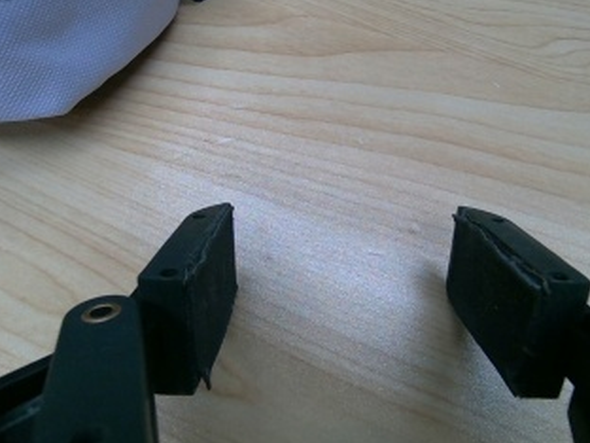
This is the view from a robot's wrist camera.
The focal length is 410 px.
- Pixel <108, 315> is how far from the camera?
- The depth is 2.5 in.
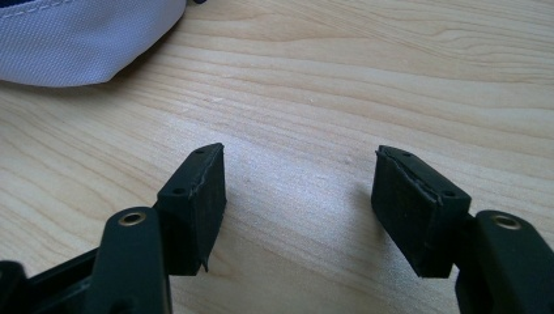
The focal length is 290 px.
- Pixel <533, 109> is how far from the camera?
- The depth is 5.2 in.
